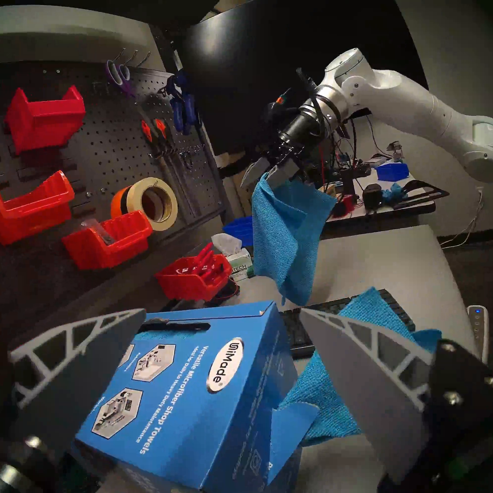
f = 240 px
**Question:** Who is nearer to the camera, the blue bin at (240, 228) or the towel at (291, 214)? Use a full sentence.
**Answer:** Of the blue bin at (240, 228) and the towel at (291, 214), the shallower in depth is the towel.

**Question:** Next: overall length of the towel at (291, 214). Use a full sentence.
**Answer:** Along its longest axis, the towel at (291, 214) measures 18.5 centimeters.

